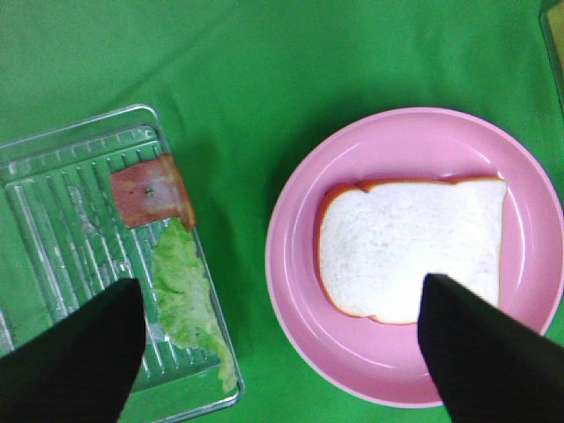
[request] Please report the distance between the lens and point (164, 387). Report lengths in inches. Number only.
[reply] 12.9
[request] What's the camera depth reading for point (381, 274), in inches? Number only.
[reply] 11.9
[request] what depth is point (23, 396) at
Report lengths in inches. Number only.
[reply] 2.6
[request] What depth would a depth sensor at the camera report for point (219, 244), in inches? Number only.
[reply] 12.7
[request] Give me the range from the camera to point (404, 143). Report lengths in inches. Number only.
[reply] 12.2
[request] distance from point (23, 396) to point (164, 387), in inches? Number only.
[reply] 11.4
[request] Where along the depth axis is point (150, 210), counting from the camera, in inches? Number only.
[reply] 12.3
